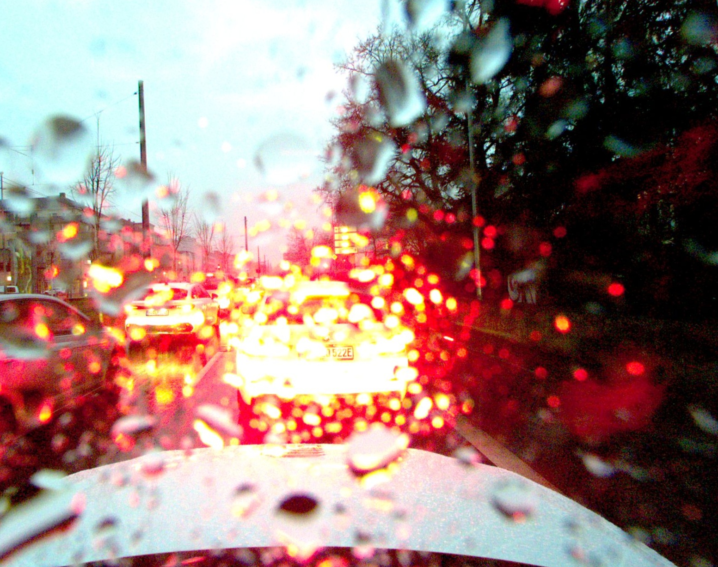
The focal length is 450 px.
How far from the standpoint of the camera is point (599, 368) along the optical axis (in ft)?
24.0

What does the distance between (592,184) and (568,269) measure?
214 cm

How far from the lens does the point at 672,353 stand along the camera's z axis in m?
6.09

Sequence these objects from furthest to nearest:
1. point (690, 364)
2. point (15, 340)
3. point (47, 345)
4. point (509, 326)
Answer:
point (509, 326)
point (690, 364)
point (47, 345)
point (15, 340)

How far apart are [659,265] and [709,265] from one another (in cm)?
57

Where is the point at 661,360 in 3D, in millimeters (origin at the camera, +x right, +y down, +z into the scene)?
(3589, 916, 6212)

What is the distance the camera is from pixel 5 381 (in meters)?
3.15

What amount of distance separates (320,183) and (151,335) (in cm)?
2706

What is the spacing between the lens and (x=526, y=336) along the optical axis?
9335 mm

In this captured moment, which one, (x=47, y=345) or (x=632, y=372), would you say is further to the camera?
(x=632, y=372)

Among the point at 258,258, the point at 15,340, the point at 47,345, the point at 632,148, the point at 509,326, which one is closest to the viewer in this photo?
the point at 15,340

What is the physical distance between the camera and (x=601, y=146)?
315 inches

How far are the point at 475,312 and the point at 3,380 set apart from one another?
1005cm

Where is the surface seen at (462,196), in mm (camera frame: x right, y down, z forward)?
(3182, -2802, 15260)

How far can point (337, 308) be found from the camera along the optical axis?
14.5ft

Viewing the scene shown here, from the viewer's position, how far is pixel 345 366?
14.3 feet

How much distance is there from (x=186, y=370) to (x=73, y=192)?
23.9 feet

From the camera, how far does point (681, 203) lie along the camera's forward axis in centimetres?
740

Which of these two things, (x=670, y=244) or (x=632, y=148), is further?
(x=670, y=244)

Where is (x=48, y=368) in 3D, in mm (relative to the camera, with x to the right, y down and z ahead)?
(-2846, 776, 3701)

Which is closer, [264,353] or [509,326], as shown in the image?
[264,353]

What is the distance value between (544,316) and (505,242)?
639 centimetres

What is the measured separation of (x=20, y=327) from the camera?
3441mm
